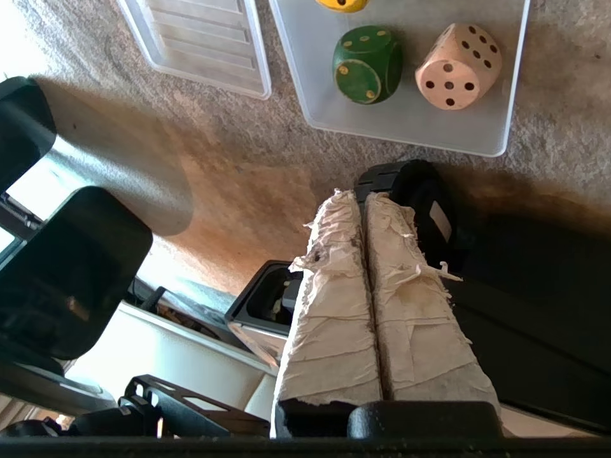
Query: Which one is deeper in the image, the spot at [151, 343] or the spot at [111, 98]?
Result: The spot at [151, 343].
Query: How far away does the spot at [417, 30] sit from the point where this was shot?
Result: 348mm.
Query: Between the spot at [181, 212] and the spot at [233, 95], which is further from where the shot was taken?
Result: The spot at [181, 212].
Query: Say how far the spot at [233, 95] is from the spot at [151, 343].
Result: 1291mm.
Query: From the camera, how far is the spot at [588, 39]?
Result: 295mm.
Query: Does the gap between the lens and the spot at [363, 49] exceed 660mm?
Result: No.
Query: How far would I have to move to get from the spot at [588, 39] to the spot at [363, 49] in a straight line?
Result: 170mm.
